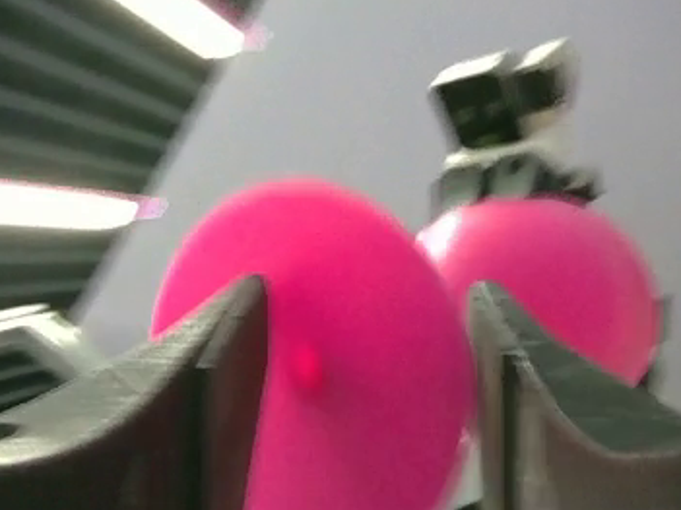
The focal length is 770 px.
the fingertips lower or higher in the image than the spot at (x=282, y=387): higher
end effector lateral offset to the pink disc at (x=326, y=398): 10 millimeters left
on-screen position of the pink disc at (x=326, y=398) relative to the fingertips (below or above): below
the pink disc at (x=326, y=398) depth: 144 millimeters
